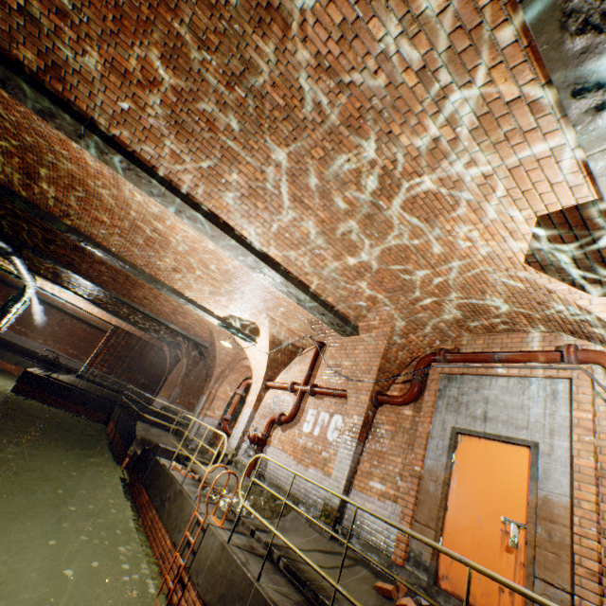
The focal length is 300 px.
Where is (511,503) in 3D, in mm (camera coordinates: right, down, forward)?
(2856, 2739, 4145)

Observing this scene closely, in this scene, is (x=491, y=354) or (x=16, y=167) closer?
(x=491, y=354)

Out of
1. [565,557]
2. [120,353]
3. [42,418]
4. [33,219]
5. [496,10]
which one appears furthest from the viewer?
[120,353]

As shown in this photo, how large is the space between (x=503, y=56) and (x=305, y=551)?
695 cm

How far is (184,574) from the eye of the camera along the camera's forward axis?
198 inches

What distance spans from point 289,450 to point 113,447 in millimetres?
9969

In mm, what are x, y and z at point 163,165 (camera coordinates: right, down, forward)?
(-2155, -2126, 4676)

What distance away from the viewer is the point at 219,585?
4.22 m

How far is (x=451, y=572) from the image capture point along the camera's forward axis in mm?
4223

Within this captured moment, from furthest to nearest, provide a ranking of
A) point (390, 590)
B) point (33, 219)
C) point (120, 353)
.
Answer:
point (120, 353)
point (33, 219)
point (390, 590)

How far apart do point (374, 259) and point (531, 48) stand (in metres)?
3.25

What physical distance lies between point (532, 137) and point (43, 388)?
2249cm

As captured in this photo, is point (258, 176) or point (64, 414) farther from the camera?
point (64, 414)

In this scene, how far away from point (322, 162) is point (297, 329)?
621 centimetres

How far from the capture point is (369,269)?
5379mm

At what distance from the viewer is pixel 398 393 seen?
6586 millimetres

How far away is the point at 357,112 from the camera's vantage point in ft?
10.4

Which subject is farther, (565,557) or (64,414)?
(64,414)

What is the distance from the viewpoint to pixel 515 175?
116 inches

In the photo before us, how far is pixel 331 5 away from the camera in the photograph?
2.46 metres

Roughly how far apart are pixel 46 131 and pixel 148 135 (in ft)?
8.49

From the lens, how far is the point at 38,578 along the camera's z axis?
371 inches

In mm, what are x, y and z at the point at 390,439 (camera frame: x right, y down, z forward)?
(1766, 2759, 6109)
